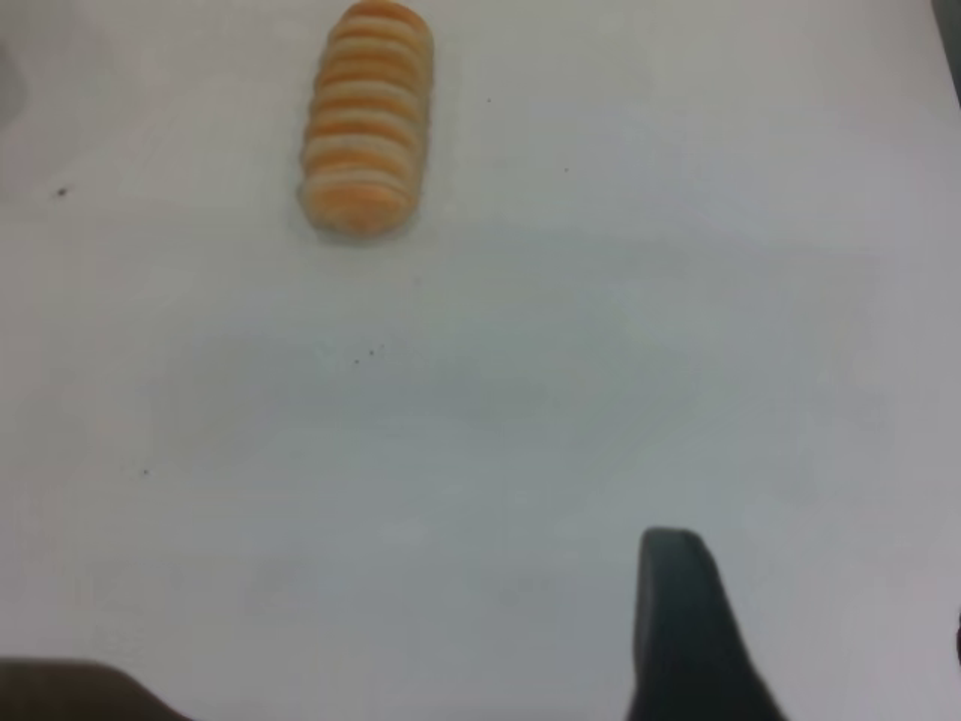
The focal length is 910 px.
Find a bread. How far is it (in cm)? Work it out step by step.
Position in the image: (365, 135)
Opposite edges: (310, 108), (427, 126)
Size in pixels = √((427 - 310)² + (126 - 108)²) = 118 px
Real size ≈ 6.2 cm
Depth = focal length · real size / size in pixels = 910 · 6.2 / 118 = 47.8 cm
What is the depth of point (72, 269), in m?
0.48
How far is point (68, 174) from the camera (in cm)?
50.7
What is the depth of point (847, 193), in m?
0.52
